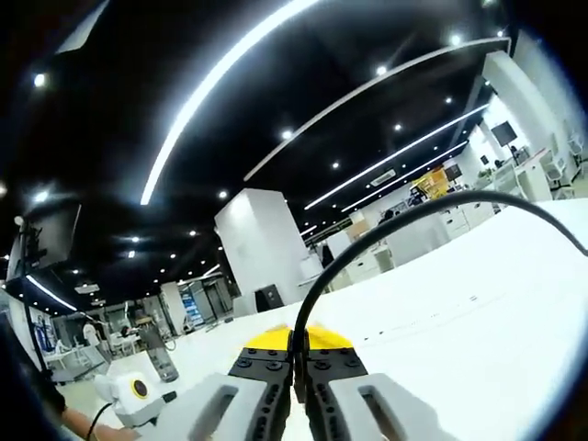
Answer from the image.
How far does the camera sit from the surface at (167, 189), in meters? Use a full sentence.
From the lens, the surface at (167, 189) is about 2.78 meters away.

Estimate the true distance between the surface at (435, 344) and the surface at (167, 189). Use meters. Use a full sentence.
The direct distance between the surface at (435, 344) and the surface at (167, 189) works out to 3.70 meters.

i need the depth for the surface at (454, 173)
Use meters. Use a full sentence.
The distance between the lens and the surface at (454, 173) is 3.59 meters.

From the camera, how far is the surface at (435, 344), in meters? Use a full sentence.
Seen from the camera, the surface at (435, 344) lies at a depth of 0.21 meters.

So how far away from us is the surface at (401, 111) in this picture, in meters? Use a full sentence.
The depth at the surface at (401, 111) is 3.00 meters.

